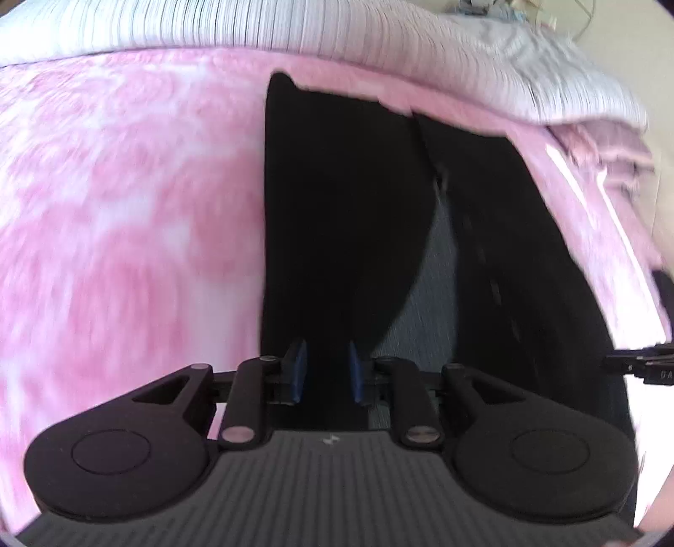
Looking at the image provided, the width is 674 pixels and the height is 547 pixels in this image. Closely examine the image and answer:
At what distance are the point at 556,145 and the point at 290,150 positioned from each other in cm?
77.0

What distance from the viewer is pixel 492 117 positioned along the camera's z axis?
21.09 inches

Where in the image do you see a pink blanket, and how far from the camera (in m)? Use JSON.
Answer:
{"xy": [127, 201], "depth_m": 0.210}

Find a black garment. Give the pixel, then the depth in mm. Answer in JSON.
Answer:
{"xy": [345, 219], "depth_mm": 247}

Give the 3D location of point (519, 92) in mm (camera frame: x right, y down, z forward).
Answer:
(412, -383, 508)

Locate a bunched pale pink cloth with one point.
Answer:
(606, 147)

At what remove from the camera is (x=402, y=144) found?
0.336 metres

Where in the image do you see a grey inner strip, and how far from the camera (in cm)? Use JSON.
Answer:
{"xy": [438, 294], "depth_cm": 23.8}

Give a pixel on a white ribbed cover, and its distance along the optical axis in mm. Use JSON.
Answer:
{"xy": [337, 29], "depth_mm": 395}

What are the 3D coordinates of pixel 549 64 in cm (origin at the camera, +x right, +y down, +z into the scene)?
(60.4, -56.1, 55.5)

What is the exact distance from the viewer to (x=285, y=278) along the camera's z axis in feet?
0.692

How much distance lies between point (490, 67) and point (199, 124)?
1.863 ft

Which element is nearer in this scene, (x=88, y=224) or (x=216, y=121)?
(x=88, y=224)

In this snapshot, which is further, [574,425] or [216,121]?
[216,121]

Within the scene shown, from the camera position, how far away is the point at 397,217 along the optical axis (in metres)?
0.266

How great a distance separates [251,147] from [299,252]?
0.427 ft

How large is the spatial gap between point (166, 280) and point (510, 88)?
70.2 cm

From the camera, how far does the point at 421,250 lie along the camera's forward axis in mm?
256

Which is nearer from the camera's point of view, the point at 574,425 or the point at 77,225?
the point at 574,425

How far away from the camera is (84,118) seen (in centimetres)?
24.6

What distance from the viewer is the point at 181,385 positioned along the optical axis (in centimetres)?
8.2

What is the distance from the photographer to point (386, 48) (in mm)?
426
